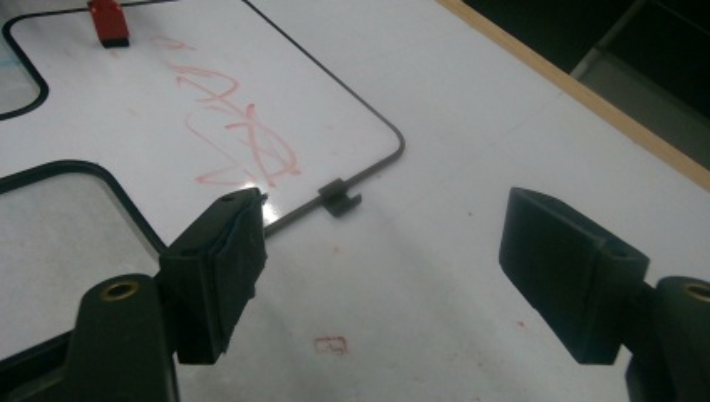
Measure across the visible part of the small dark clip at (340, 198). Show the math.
Physical size ≈ 1.8 cm
Edge pixels: (326, 185), (350, 208)
Size in pixels = √((350 - 326)² + (208 - 185)²) = 33 px
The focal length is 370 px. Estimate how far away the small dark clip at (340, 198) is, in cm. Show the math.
Distance from the camera = focal length × physical size / size in pixels = 370 × 1.8 / 33 = 20.2 cm
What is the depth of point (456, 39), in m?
0.37
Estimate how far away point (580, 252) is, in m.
0.07
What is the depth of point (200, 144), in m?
0.20
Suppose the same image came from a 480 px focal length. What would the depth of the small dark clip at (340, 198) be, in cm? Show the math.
Distance from the camera = focal length × physical size / size in pixels = 480 × 1.8 / 33 = 26.2 cm
